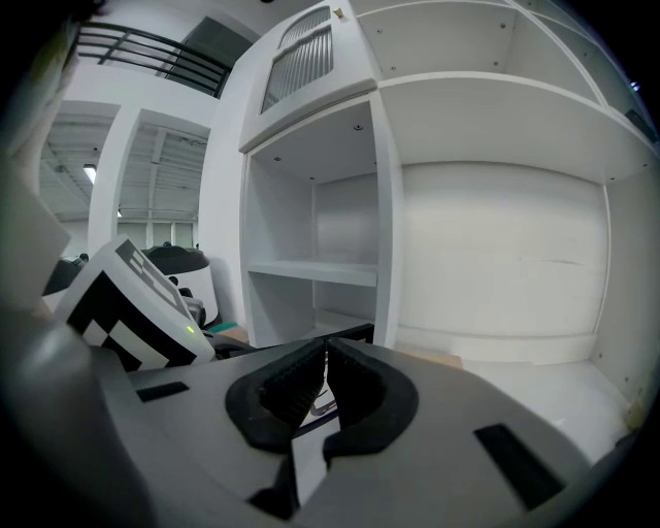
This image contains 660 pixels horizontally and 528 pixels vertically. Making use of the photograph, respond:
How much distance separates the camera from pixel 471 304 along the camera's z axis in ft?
0.97

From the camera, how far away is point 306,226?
1.491 feet

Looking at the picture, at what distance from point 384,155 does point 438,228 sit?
0.896ft

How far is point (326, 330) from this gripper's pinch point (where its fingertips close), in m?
0.41

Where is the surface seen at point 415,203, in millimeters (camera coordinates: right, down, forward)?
(215, -147, 350)

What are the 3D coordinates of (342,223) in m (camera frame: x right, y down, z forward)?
(0.039, -0.114, 0.449)

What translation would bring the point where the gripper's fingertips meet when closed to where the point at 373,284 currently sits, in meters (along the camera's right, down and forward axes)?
(0.057, -0.028, 0.065)

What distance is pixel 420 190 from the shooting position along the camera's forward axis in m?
0.34

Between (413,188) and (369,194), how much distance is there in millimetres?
115

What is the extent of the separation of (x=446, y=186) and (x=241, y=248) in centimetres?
49.1

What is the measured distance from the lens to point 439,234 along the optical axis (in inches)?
12.92

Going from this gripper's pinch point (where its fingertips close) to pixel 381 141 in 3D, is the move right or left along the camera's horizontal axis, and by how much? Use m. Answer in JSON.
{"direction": "right", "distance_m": 0.066}

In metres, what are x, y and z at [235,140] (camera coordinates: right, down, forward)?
(-0.606, -0.781, 0.759)

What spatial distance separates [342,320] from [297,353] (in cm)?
40.4

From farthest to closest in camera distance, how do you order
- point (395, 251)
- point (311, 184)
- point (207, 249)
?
point (207, 249) > point (311, 184) > point (395, 251)

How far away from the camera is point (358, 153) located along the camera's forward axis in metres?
0.28

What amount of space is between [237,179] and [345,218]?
72.3cm

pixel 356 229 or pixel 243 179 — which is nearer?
pixel 243 179

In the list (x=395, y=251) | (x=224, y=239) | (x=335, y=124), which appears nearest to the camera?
(x=395, y=251)

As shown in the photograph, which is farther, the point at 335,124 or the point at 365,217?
the point at 365,217

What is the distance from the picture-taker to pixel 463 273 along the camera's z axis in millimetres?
305

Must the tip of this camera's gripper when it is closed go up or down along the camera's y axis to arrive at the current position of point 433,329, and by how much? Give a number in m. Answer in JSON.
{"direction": "down", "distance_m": 0.124}

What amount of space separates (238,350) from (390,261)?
0.17m

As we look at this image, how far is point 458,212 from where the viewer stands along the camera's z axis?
299mm

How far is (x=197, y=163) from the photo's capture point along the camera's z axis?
1.81m

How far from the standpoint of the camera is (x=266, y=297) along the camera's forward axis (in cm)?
33.8

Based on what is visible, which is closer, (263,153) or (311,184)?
(263,153)
